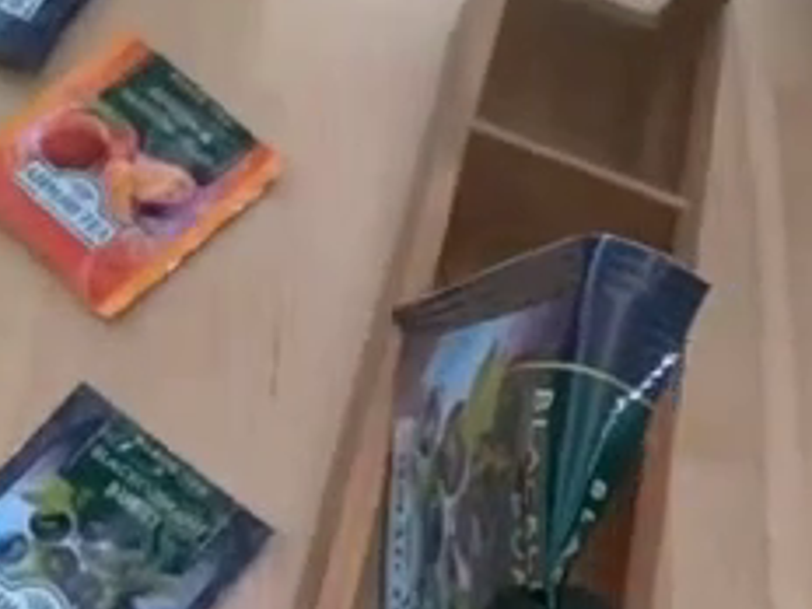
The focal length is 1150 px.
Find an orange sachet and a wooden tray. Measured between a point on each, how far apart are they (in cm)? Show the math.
Orange sachet: at (120, 169), depth ≈ 33.2 cm
Wooden tray: at (565, 162), depth ≈ 32.2 cm
Offset in the image plane ≈ 12.8 cm
Depth offset = 33.2 - 32.2 = 1.0 cm
Total distance = √(offset in the image plane² + depth offset²) = √(12.8² + 1.0²) = 12.8 cm
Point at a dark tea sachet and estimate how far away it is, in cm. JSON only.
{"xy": [540, 355], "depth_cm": 11.9}
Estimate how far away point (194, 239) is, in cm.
33.2
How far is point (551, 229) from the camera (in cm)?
34.5
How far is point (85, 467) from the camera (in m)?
0.299
